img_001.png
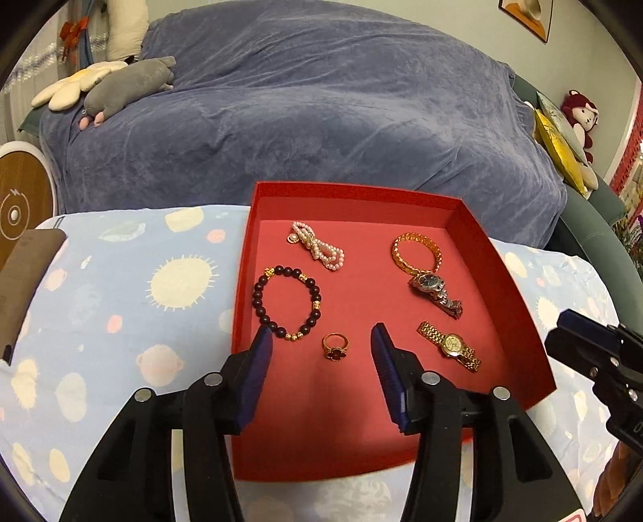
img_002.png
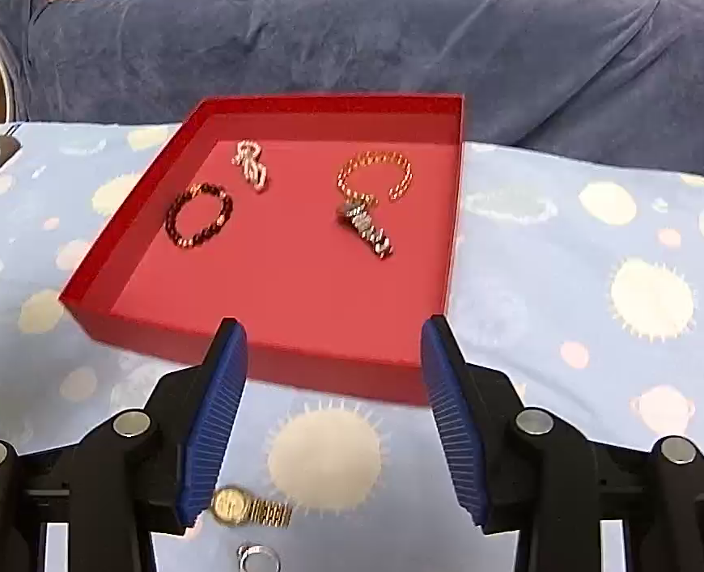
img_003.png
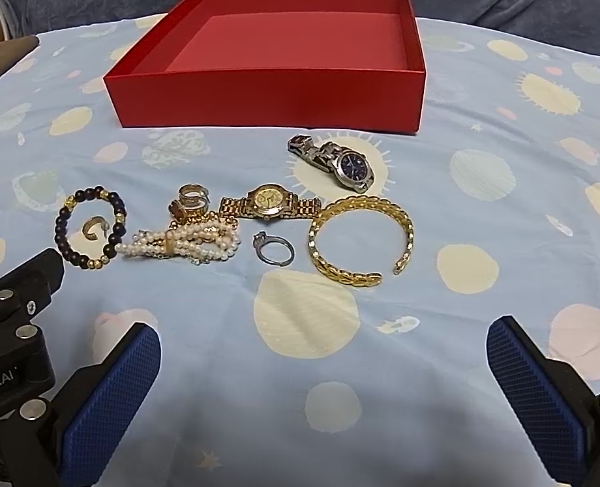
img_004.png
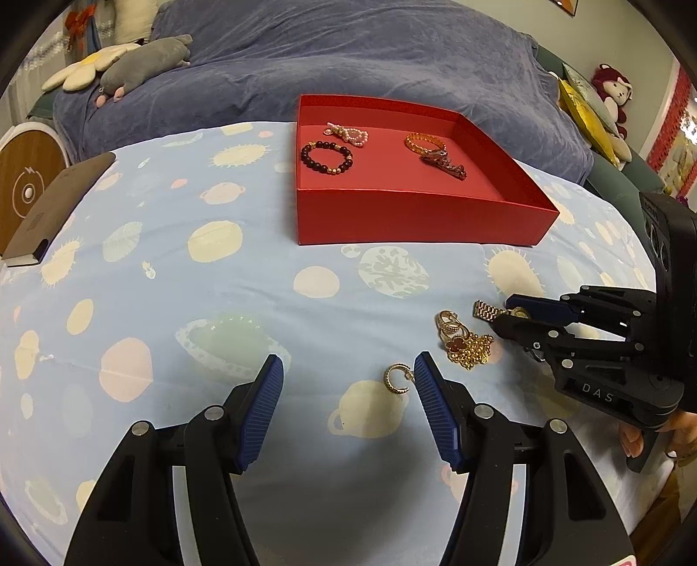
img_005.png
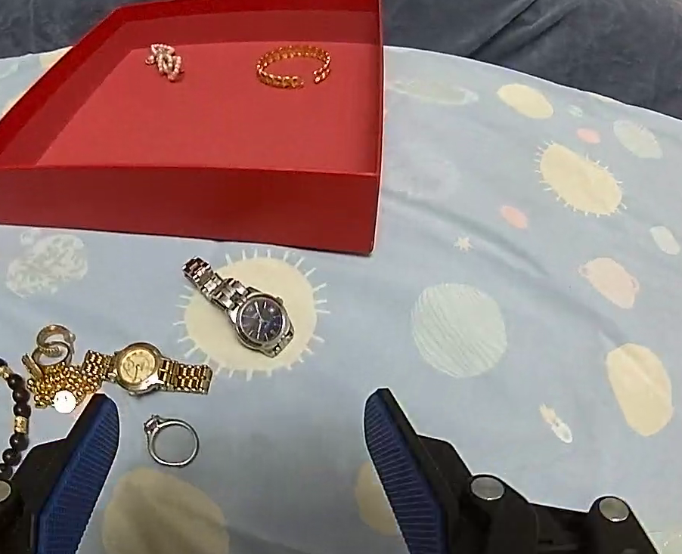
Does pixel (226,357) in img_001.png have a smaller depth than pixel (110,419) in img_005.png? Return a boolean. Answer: false
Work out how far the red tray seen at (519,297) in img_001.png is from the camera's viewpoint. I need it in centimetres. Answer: 17.8 cm
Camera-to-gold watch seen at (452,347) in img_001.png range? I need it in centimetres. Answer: 18.4 cm
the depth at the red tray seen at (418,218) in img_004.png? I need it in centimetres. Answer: 18.6 cm
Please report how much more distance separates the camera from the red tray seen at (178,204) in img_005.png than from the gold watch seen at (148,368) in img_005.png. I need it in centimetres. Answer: 3.5 cm
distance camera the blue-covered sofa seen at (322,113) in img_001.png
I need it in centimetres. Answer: 57.4 cm
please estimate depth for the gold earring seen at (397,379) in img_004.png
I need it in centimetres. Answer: 14.6 cm
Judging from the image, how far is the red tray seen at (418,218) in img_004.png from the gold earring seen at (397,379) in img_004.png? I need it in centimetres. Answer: 11.3 cm
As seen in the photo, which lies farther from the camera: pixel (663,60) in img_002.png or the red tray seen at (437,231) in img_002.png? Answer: pixel (663,60) in img_002.png
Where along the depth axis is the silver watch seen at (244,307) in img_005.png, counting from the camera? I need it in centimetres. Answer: 19.3 cm
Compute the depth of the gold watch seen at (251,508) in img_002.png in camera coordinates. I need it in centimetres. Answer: 23.8 cm
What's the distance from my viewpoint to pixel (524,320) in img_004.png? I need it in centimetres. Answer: 15.0 cm
